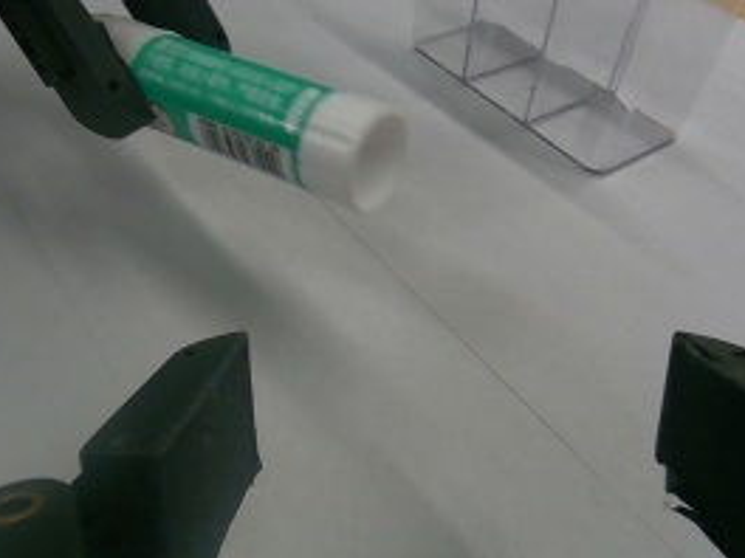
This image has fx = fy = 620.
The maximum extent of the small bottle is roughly 2.8 in.
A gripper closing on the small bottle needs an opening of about 0.9 in.
